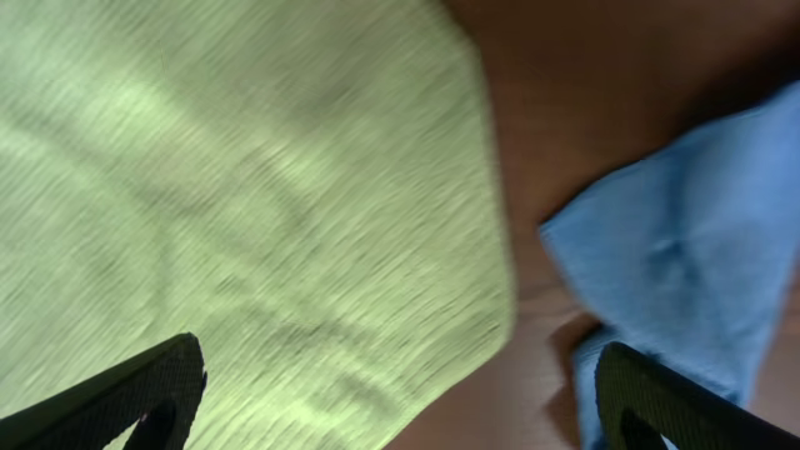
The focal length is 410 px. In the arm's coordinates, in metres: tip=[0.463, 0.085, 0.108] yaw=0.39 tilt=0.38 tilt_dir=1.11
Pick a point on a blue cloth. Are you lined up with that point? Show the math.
Blue cloth: pixel (670, 243)
Spot straight below the gripper: (329, 251)
Gap right in the picture ≈ 0.207 m
Gap up in the picture ≈ -0.004 m
Picture right, in the arm's axes = (cos(yaw), sin(yaw)) = (cos(0.39), sin(0.39)) = (0.925, 0.380)
Picture up, in the arm's axes = (-sin(yaw), cos(yaw)) = (-0.380, 0.925)
Move = gap right × picture right + gap up × picture up = 0.207 × (0.925, 0.380) + (-0.004) × (-0.380, 0.925) = (0.193, 0.075) m
Goal = tip + move = (0.463, 0.085) + (0.193, 0.075) = (0.656, 0.160) m
Distance to move = √(0.193² + 0.075²) = 0.207 m
Lined up (within 0.02 m)? 0.207 ≥ 0.02, so no
